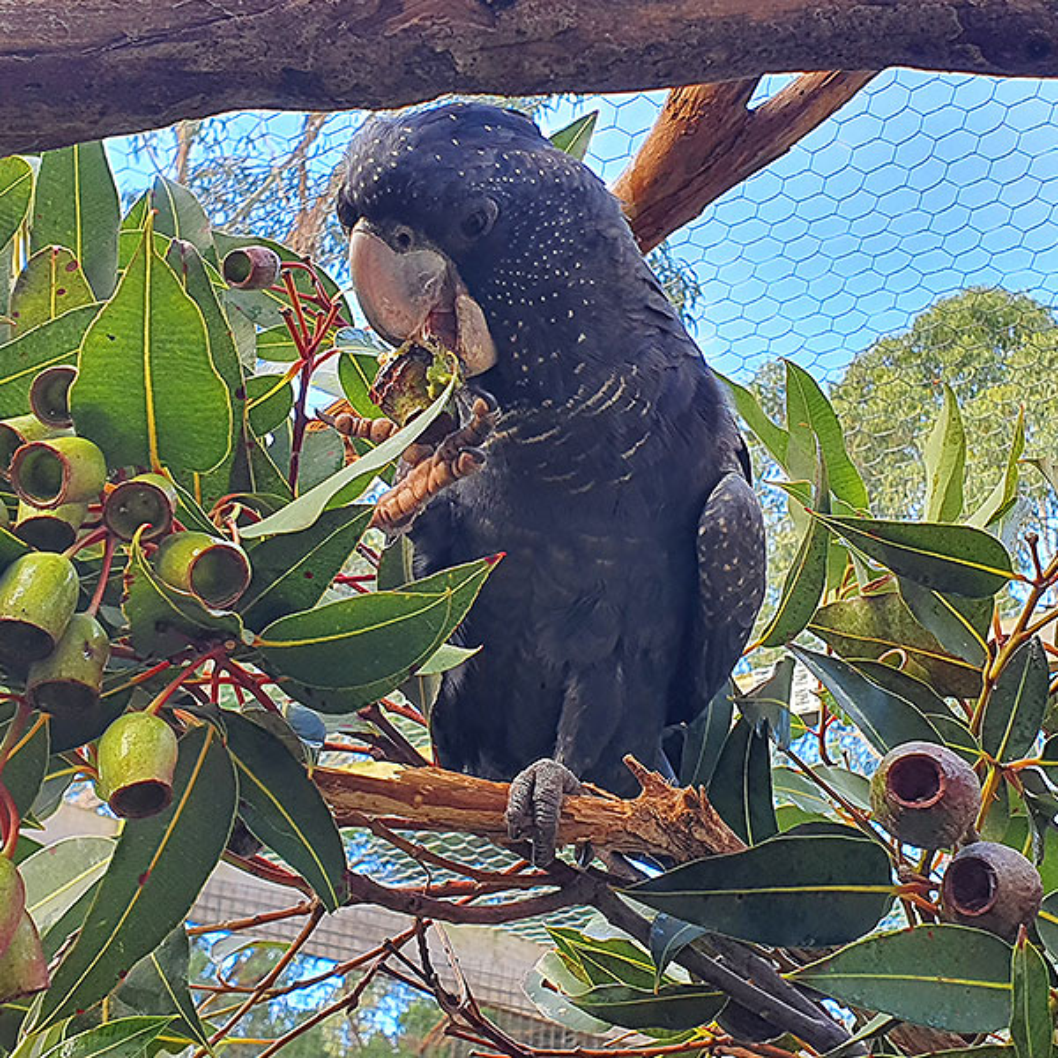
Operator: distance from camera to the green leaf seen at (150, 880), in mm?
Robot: 653 millimetres
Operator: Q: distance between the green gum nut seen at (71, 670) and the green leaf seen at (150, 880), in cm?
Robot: 9.8 centimetres
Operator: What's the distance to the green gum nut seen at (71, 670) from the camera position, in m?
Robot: 0.593 metres
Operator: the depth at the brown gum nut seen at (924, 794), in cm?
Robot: 69.2 centimetres
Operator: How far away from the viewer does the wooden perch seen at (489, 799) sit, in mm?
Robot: 726 millimetres
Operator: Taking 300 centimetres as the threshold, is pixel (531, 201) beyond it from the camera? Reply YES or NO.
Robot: NO
